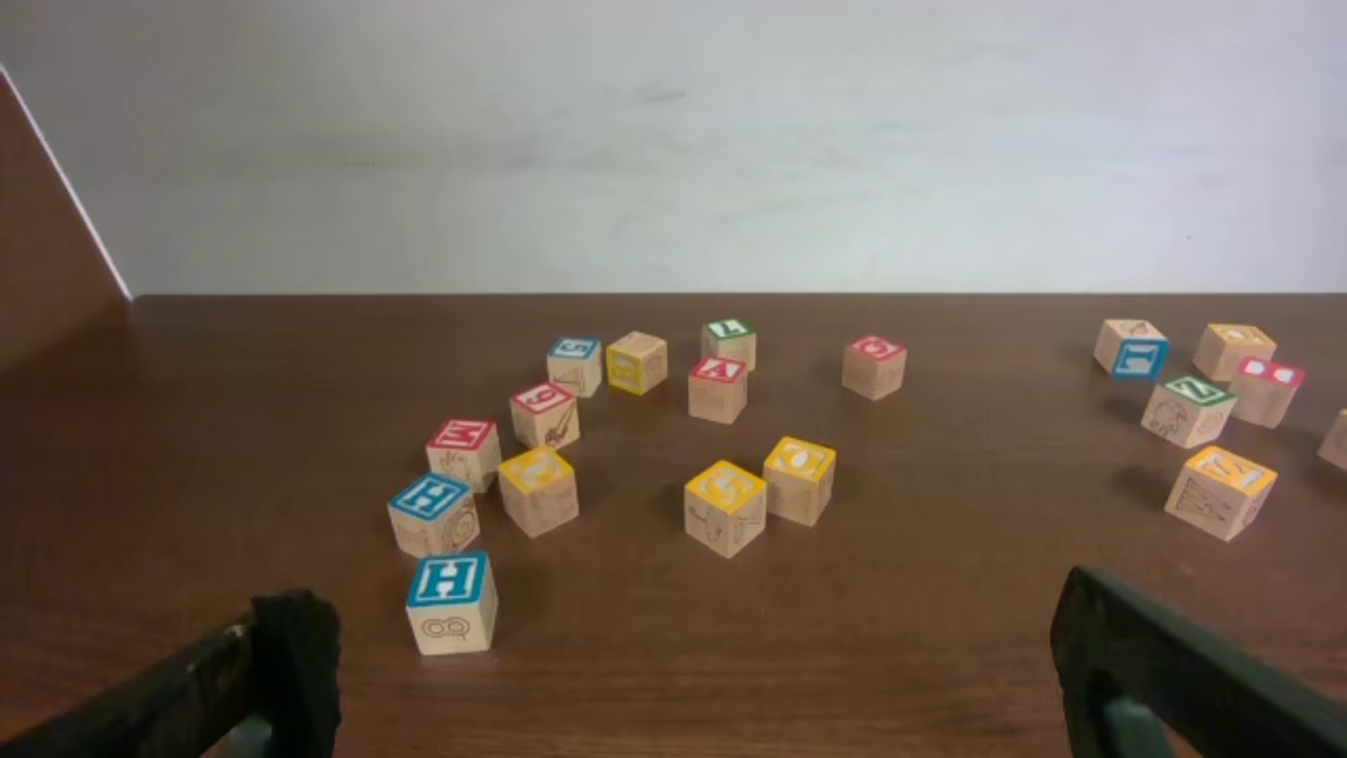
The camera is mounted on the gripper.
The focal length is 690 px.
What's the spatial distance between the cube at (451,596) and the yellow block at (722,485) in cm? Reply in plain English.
The cube at (451,596) and the yellow block at (722,485) sit about 13.6 cm from each other.
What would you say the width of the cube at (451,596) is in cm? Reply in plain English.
Measured across, the cube at (451,596) comes to 3.6 cm.
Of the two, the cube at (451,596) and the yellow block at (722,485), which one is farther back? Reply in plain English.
In this photo, of the cube at (451,596) and the yellow block at (722,485), the more distant one is the yellow block.
